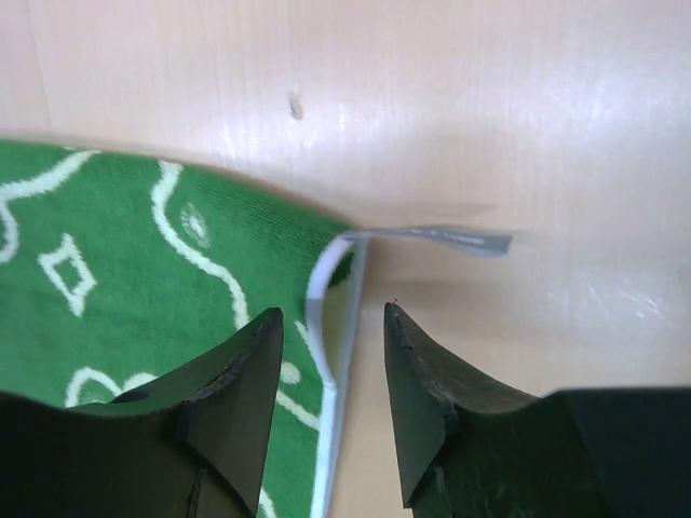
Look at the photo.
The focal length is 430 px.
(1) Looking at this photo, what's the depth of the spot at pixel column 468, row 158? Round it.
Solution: 16 cm
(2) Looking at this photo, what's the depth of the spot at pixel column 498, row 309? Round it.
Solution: 17 cm
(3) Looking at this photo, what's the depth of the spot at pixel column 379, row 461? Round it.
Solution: 21 cm
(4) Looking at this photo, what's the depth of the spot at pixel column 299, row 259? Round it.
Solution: 18 cm
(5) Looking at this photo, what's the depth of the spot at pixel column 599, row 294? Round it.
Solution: 16 cm
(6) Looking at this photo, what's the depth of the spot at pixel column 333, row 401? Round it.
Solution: 20 cm
